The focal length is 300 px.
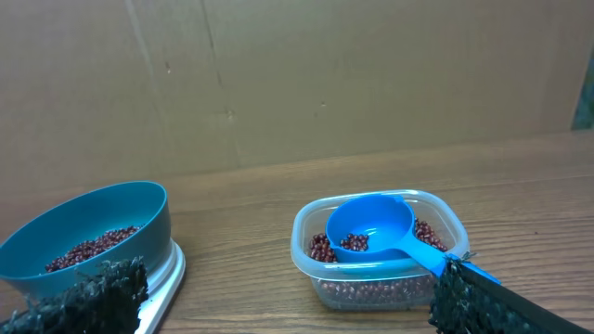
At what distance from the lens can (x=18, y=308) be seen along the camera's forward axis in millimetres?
365

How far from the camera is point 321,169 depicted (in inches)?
23.18

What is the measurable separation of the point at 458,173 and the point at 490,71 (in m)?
0.210

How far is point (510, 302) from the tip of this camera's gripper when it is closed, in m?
0.056

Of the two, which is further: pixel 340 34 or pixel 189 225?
pixel 340 34

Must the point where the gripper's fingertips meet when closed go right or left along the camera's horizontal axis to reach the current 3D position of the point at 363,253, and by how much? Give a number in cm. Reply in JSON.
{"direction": "right", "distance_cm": 6.2}

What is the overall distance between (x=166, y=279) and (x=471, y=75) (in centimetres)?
59.5

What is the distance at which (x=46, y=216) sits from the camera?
0.359 metres

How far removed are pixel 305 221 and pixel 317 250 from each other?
0.108ft

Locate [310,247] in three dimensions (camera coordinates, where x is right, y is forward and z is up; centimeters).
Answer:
(1.7, 31.7, -8.6)

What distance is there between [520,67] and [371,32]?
278 millimetres

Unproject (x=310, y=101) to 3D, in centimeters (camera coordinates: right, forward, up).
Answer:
(3.1, 58.9, 12.5)

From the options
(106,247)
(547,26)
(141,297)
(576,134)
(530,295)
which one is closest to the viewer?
(141,297)

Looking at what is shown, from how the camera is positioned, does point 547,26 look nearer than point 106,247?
No

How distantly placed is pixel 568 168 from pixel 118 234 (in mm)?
661

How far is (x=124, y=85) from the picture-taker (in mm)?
598

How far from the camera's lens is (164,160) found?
66.0 cm

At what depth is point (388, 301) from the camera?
0.896ft

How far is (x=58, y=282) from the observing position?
25.7 centimetres

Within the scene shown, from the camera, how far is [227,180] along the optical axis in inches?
23.93

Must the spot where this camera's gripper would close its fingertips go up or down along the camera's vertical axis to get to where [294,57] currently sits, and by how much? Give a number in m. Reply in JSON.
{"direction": "up", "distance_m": 0.236}

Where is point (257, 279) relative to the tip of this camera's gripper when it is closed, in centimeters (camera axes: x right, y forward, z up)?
(-4.3, 25.4, -9.8)

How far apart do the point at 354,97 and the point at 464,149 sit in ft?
0.767

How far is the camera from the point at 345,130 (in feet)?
1.995

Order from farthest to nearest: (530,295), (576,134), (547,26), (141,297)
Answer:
(576,134) → (547,26) → (530,295) → (141,297)

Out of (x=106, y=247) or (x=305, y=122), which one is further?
(x=305, y=122)

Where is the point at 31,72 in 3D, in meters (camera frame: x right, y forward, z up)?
(-0.527, 0.597, 0.186)
